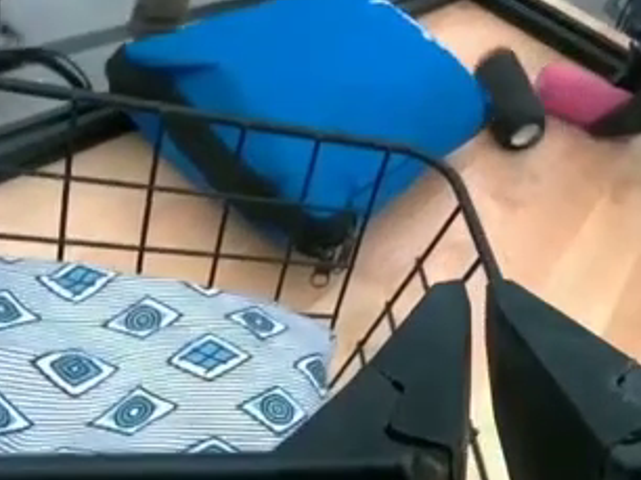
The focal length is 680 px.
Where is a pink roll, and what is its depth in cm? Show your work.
Pixel: (575, 93)
Edges: (569, 120), (590, 72)
Size in pixels = sqrt((590 - 569)^2 + (120 - 72)^2) = 52 px
Actual size: about 5.0 cm
Depth = focal length * actual size / size in pixels = 680 * 5.0 / 52 = 65.4 cm
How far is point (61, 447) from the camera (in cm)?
19.4
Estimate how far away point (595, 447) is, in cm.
6.1
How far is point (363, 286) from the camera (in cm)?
38.8
